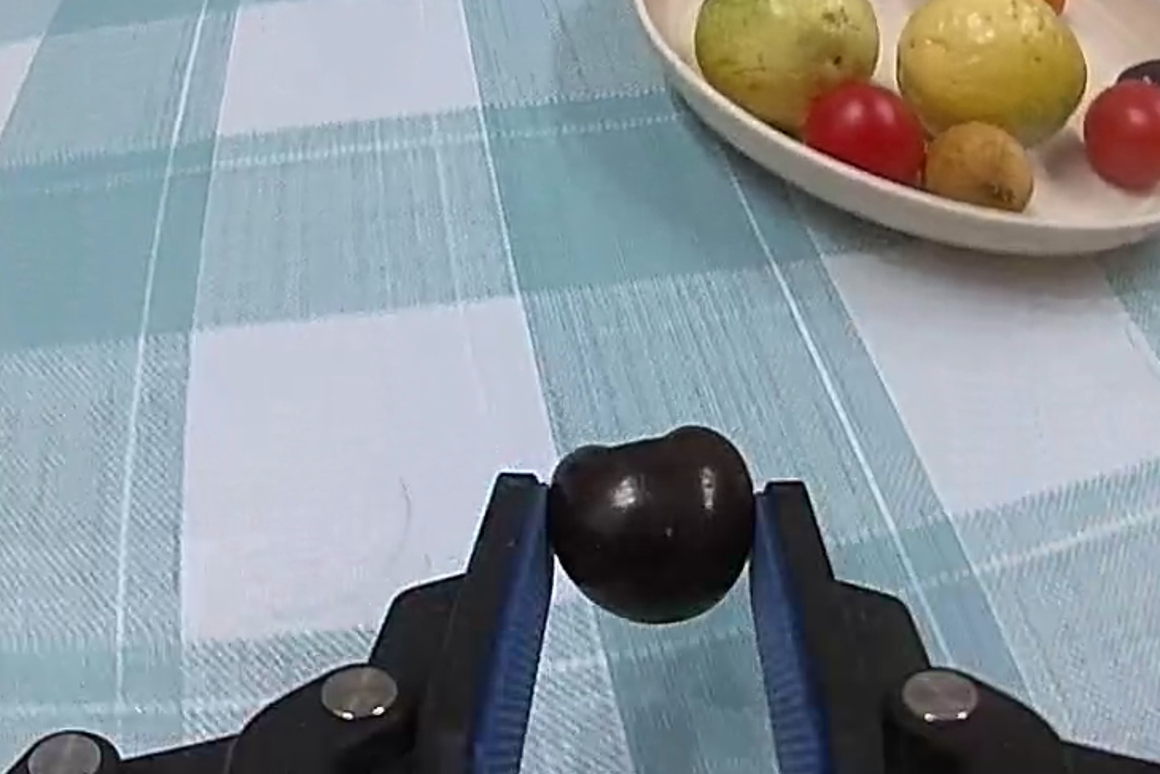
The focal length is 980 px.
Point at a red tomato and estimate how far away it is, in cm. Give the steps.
Position in the image: (866, 128)
Opposite edges: (811, 104), (925, 150)
Size in pixels = sqrt((925 - 811)^2 + (150 - 104)^2) = 123 px
Real size ≈ 3.0 cm
Depth = focal length * real size / size in pixels = 980 * 3.0 / 123 = 23.9 cm
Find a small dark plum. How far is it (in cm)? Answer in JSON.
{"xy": [654, 523], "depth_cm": 11.2}
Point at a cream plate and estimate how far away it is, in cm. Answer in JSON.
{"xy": [1122, 19], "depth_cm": 31.9}
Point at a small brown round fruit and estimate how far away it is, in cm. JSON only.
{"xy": [973, 164], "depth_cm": 22.5}
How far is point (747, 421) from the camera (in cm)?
20.1
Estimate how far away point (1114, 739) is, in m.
0.152
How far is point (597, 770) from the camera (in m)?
0.146
